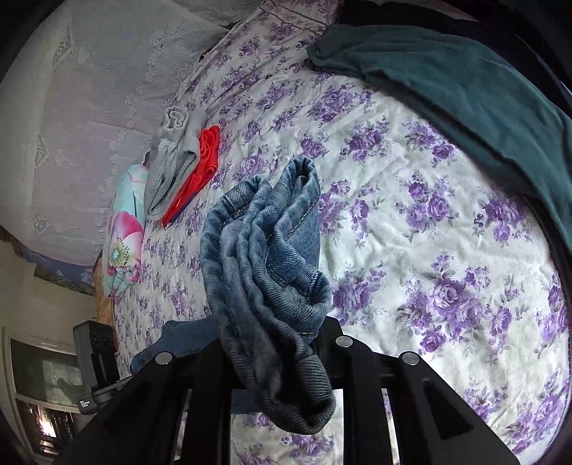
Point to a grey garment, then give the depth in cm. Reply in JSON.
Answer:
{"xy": [172, 157], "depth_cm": 37.6}

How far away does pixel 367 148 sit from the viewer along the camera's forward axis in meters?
0.209

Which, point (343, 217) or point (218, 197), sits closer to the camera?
point (343, 217)

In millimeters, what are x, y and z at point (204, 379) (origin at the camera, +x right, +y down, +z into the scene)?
(-27, 44, 58)

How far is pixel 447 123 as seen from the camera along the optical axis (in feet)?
0.479

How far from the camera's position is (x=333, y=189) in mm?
226

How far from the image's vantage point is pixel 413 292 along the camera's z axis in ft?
0.502

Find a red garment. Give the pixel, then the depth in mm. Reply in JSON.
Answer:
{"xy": [200, 168], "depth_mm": 408}

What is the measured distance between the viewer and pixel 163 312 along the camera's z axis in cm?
42.3

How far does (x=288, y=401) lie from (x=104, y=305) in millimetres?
1126

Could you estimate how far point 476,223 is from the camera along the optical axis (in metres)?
0.127

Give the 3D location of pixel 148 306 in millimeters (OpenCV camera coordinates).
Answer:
(-370, 167, 487)

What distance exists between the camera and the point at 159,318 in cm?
43.5

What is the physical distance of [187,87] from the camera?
0.435m

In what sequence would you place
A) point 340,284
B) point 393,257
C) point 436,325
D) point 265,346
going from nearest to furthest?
point 265,346 < point 436,325 < point 393,257 < point 340,284

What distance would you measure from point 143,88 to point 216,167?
422 mm

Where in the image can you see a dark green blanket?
(465, 82)

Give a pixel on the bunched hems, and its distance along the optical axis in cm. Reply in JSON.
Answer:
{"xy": [265, 250], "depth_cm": 8.9}

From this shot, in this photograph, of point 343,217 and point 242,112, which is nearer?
point 343,217

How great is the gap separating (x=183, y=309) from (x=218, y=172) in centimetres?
26.8
